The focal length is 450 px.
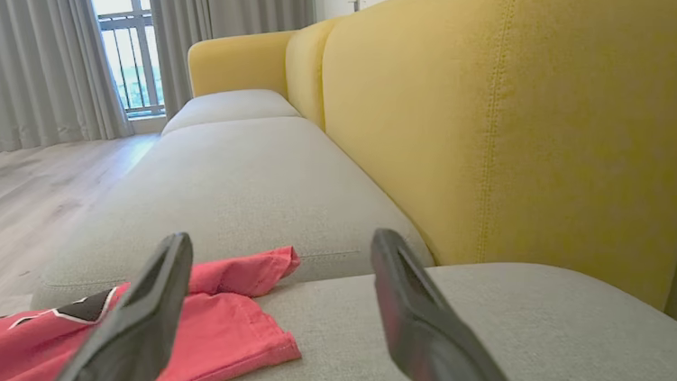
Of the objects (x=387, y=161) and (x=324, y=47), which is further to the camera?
(x=324, y=47)

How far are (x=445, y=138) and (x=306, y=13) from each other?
3.172m

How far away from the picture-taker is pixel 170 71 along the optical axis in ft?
11.099

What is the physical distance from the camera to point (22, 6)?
304.0cm

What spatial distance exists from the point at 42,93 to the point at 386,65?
11.280ft

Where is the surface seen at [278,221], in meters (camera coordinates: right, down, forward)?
(-0.086, 0.044, 0.626)

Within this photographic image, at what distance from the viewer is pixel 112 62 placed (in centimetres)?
340.3

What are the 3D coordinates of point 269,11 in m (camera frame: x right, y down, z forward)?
(-0.529, -1.375, 3.415)

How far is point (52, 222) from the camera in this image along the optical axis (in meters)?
1.665

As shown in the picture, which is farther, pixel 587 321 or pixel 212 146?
pixel 212 146

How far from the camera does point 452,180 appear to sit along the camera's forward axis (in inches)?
23.78

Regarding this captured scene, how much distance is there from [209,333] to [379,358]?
0.128 metres

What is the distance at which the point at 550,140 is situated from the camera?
0.542 m

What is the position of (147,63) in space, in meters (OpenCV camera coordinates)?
(-1.552, -1.041, 3.477)

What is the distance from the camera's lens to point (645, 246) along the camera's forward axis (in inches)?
24.01

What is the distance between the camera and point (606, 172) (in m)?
0.563

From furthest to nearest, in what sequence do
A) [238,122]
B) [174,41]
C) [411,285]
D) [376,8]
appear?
[174,41] > [238,122] > [376,8] > [411,285]

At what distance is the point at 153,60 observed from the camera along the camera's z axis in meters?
3.464

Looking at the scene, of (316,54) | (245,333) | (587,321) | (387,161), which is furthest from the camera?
(316,54)

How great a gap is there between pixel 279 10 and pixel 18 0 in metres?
1.949

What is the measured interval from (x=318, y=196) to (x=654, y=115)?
1.420 ft

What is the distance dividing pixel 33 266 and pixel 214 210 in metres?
1.027

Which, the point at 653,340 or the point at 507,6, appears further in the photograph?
the point at 507,6
